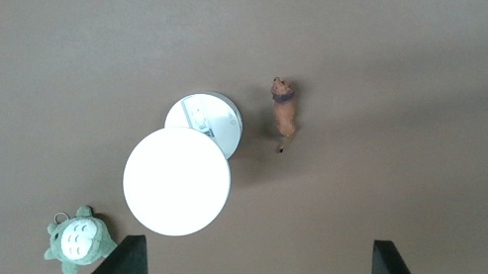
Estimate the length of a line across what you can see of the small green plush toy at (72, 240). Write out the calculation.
Actual size ≈ 11.5 cm
Opposite edges: (45, 257), (103, 223)
Apparent size = sqrt((103 - 45)^2 + (257 - 223)^2) = 67 px
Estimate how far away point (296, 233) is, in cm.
66.8
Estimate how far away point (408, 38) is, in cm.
60.3
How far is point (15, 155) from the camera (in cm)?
63.3
